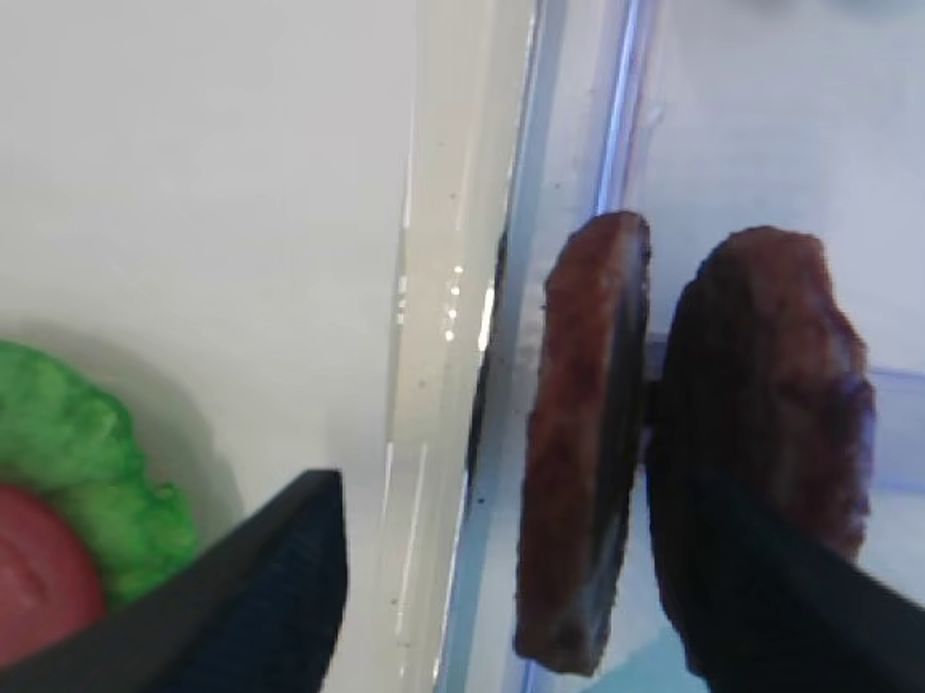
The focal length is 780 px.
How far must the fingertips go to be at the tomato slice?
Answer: I'd put it at 12.2 centimetres.
